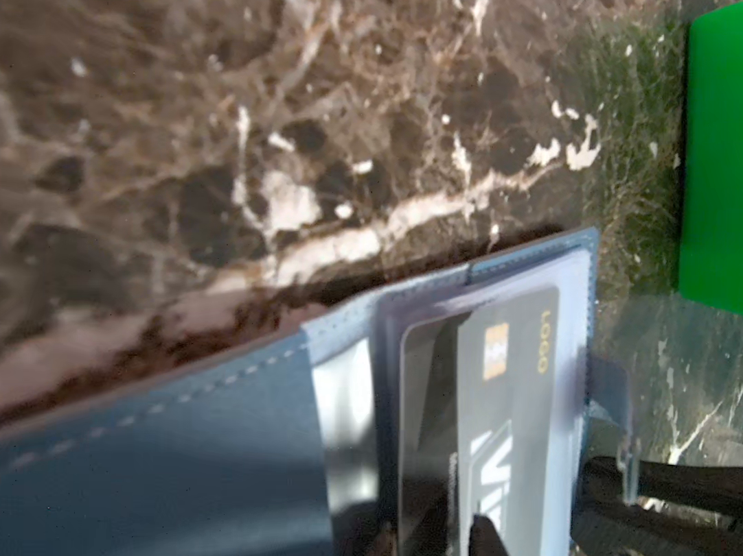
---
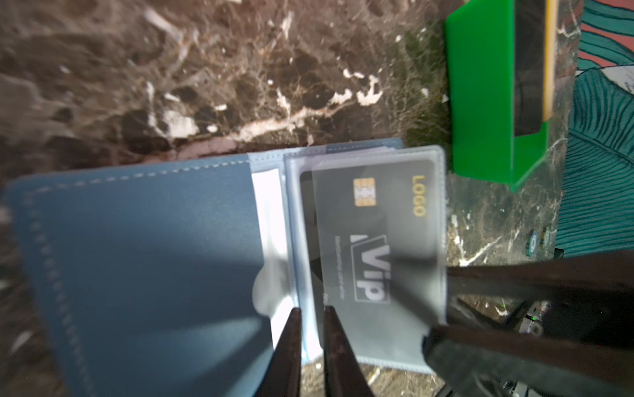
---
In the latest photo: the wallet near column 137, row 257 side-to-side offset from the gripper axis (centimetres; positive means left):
+5
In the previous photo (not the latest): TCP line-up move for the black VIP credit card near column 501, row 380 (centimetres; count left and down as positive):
[-2, -2]
